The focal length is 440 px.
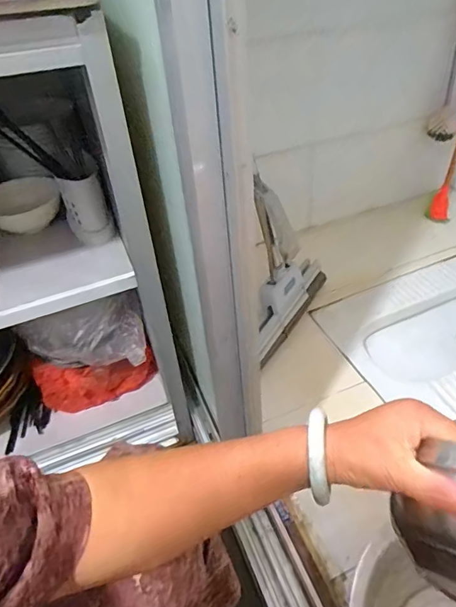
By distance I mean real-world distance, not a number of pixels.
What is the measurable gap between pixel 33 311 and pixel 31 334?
0.08m

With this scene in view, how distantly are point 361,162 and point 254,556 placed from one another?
1.11m

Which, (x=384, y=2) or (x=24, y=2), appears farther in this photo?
(x=384, y=2)

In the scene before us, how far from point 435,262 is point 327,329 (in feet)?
1.36

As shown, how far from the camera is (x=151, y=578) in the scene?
395 millimetres

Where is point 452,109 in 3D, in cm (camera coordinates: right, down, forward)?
(67.3, -58.0, 126.6)

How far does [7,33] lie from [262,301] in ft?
2.43

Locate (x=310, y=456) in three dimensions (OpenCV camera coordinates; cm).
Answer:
(6.5, 11.7, 35.1)

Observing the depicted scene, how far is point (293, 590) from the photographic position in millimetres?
701

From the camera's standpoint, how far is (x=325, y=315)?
117.7 centimetres

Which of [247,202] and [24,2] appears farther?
[247,202]

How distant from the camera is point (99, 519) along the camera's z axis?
0.34 metres

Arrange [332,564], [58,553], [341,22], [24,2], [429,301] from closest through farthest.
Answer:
1. [58,553]
2. [24,2]
3. [332,564]
4. [341,22]
5. [429,301]

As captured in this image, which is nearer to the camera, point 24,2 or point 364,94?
point 24,2

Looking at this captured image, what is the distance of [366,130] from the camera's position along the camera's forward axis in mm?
1280

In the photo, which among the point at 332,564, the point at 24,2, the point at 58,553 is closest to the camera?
the point at 58,553

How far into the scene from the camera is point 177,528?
34.9 centimetres

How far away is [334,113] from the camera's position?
1.22 meters

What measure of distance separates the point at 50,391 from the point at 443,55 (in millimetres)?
1299

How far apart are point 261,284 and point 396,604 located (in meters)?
0.63

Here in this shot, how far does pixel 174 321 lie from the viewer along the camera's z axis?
2.534 ft

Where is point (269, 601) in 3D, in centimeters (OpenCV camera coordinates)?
(6.2, 43.0, 67.6)

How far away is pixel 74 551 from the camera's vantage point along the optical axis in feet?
1.10
